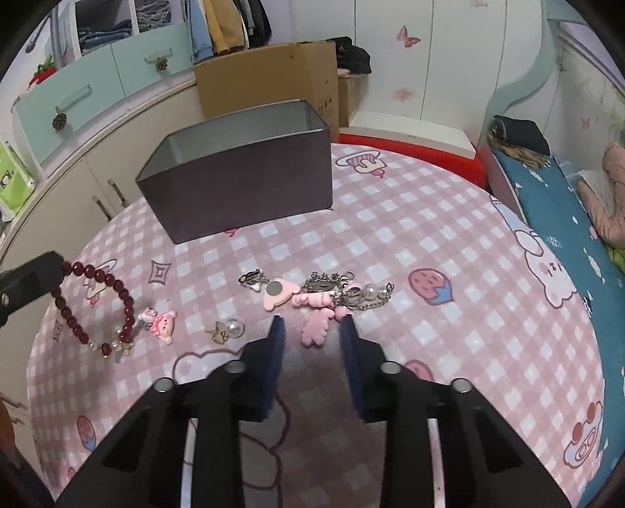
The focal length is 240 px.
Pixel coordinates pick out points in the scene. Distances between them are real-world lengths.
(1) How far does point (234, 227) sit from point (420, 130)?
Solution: 1193 millimetres
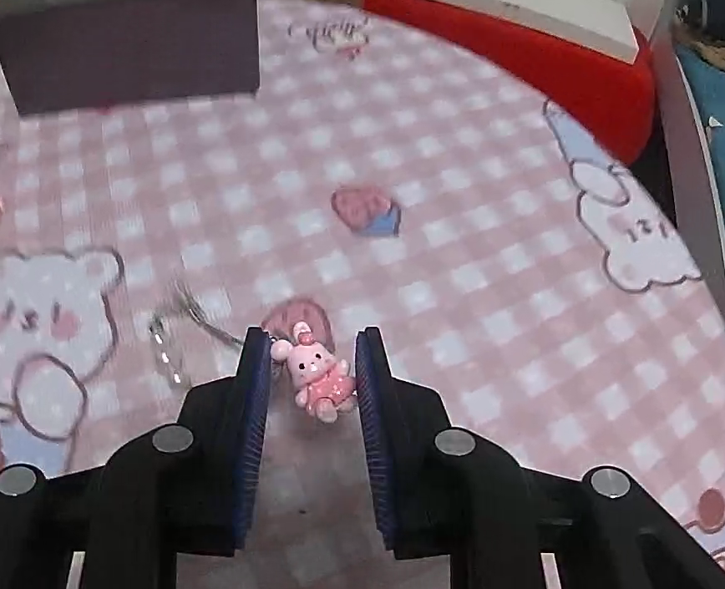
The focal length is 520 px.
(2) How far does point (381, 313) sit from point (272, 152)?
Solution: 98 millimetres
